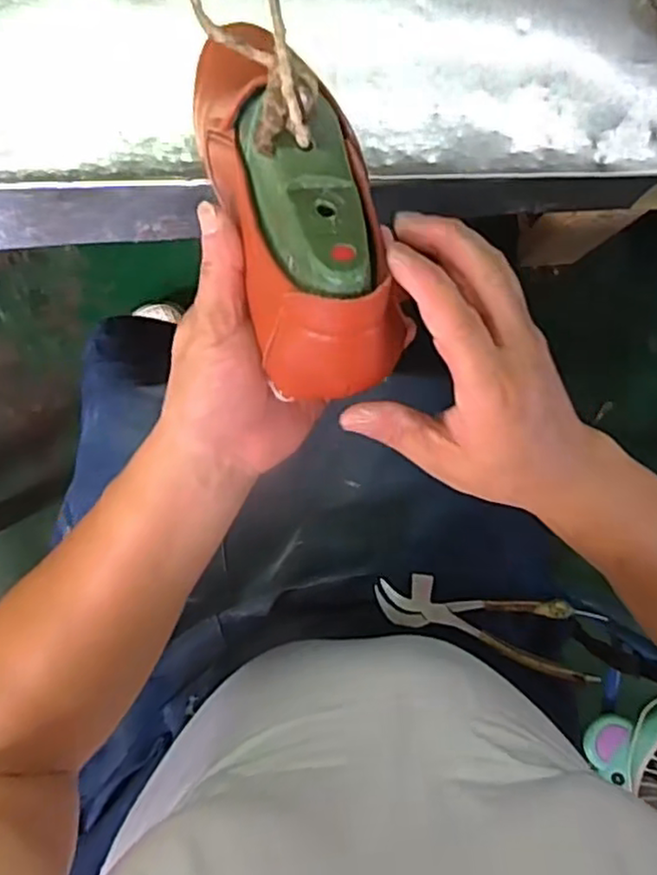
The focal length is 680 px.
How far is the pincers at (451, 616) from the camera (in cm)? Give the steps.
Edges: (379, 604), (600, 678)
Real span ≈ 19.7 cm
Span in the image = √((600 − 379)² + (678 − 604)²) = 233 px
Depth = focal length × real span ÷ span in the image = 680 × 19.7 ÷ 233 = 57.5 cm
